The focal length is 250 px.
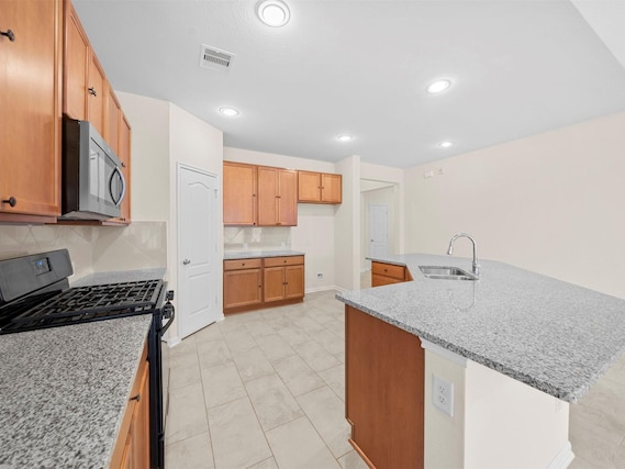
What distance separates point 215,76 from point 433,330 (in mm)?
2534

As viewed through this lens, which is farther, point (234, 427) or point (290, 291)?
point (290, 291)

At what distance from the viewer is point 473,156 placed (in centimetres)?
405

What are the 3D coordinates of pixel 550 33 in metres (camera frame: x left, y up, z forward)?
(-1.60, 1.35, 1.55)

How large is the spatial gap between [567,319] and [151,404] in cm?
192

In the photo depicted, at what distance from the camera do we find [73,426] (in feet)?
1.74

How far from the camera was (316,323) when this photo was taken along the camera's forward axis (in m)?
3.28

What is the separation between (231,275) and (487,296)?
318 cm

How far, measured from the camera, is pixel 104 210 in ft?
4.48

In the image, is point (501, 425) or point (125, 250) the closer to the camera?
point (501, 425)

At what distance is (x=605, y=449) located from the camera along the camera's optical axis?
4.31 ft

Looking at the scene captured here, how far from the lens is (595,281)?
9.09 ft

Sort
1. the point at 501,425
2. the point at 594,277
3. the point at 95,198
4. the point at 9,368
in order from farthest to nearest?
the point at 594,277, the point at 95,198, the point at 501,425, the point at 9,368

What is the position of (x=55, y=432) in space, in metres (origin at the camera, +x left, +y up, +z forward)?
(0.50, -0.39, 0.52)

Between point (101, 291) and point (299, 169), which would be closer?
point (101, 291)

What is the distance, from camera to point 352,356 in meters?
1.38

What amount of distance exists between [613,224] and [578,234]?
0.31m

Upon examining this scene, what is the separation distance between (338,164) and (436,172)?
192 centimetres

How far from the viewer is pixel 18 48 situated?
0.86m

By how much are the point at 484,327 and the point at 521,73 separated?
2.31 meters

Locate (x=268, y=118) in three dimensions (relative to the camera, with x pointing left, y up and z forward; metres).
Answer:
(0.51, 1.40, 2.99)

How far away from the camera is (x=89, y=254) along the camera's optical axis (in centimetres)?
237

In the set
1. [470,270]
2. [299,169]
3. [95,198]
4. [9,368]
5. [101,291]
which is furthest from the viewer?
[299,169]
